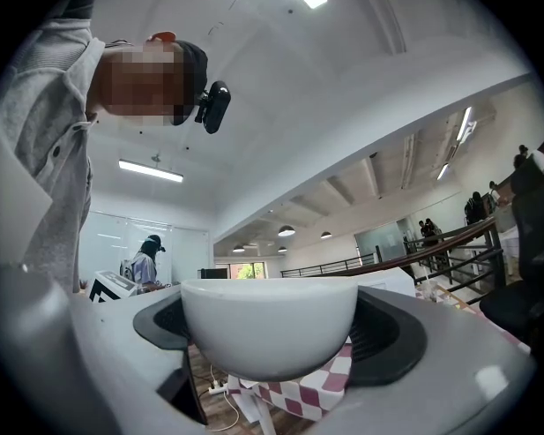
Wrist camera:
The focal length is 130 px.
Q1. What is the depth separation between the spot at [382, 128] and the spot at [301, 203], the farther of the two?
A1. 4.59m

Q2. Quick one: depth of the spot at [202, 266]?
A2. 3.40m

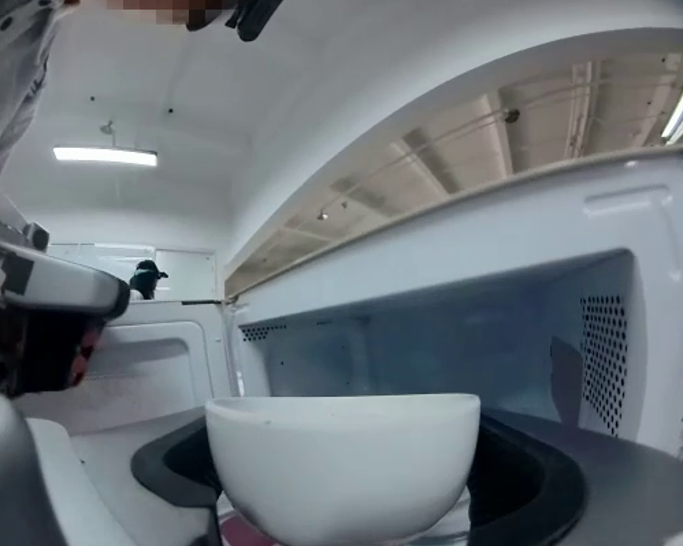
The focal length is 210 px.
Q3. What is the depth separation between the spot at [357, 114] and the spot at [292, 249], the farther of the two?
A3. 5.61m

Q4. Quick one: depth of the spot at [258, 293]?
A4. 0.16m

